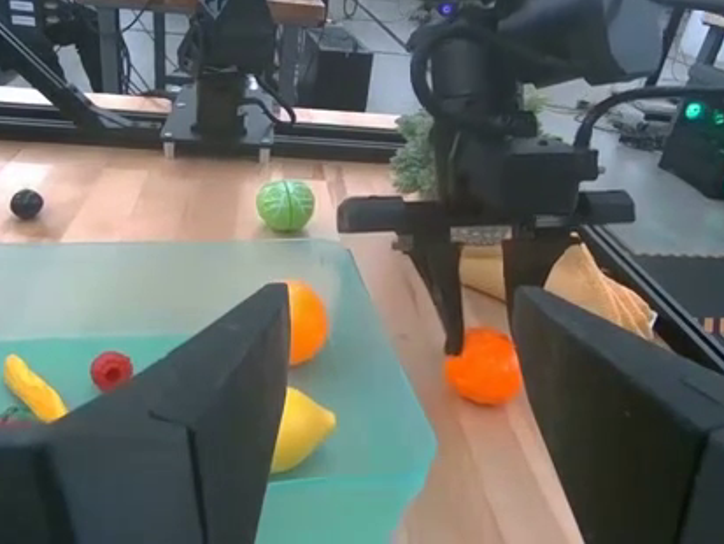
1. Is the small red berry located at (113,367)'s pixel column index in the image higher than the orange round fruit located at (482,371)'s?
no
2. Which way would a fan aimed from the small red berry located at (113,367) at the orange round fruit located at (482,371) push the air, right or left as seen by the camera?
right
